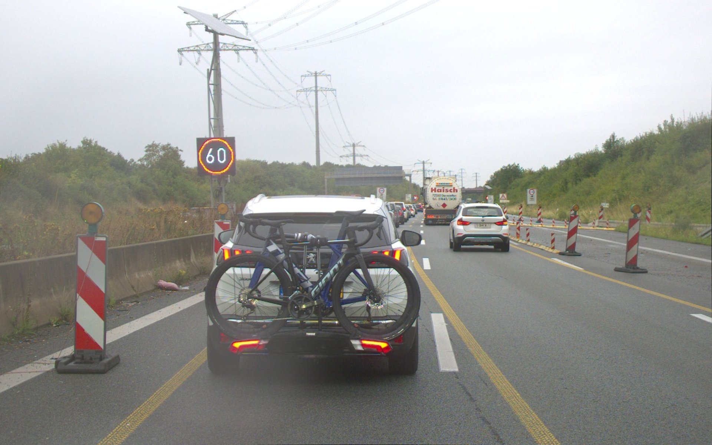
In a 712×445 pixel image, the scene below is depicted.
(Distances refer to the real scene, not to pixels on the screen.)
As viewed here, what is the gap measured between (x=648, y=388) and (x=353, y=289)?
2591 millimetres

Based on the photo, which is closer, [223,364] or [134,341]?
[223,364]

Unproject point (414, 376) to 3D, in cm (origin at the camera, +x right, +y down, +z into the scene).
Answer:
(49, 127, 1024)

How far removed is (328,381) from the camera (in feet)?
34.2

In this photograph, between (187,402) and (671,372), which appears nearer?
(187,402)

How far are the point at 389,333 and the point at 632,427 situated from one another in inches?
87.4

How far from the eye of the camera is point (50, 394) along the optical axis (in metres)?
9.99

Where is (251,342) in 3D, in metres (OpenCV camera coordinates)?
(-0.77, 0.93, 9.61)

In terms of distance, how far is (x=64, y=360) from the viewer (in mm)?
11722

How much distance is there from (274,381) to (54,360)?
3349mm

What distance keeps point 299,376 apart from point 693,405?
2.96 metres

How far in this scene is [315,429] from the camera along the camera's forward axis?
30.4ft

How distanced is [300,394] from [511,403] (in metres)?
1.61

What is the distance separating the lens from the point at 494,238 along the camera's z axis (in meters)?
38.9

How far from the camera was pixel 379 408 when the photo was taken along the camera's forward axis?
939cm

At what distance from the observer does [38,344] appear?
1329 cm

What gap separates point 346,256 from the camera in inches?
387

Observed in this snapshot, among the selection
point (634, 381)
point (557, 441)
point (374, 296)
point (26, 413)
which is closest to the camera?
point (557, 441)

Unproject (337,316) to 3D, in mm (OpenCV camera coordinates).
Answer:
(-124, 761, 9920)

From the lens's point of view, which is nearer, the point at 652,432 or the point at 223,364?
the point at 652,432

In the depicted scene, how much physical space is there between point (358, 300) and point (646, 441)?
2.92 meters

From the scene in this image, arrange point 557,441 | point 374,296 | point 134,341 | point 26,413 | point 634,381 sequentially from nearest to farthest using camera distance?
point 557,441 < point 26,413 < point 374,296 < point 634,381 < point 134,341

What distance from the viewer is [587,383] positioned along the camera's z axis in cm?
1070
